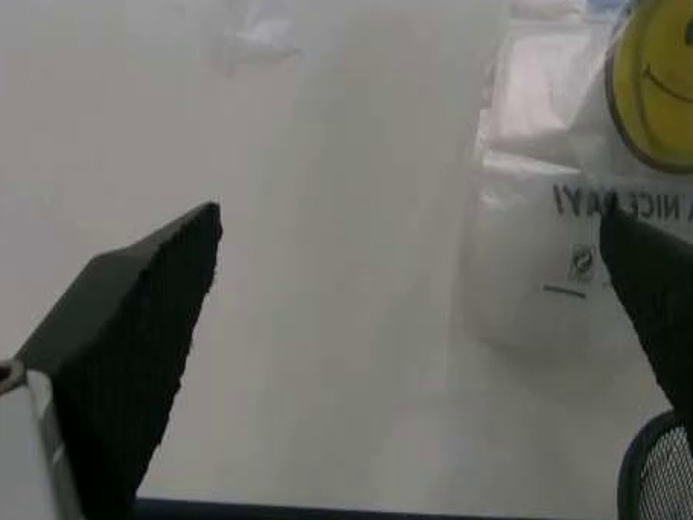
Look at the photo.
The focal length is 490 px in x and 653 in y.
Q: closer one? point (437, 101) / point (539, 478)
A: Point (437, 101) is closer to the camera.
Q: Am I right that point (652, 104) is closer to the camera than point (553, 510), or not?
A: yes
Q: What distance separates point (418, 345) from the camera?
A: Its depth is about 44.3 cm.
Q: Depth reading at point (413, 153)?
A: Roughly 40.1 cm.
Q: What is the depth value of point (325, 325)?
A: That's 43.8 cm.
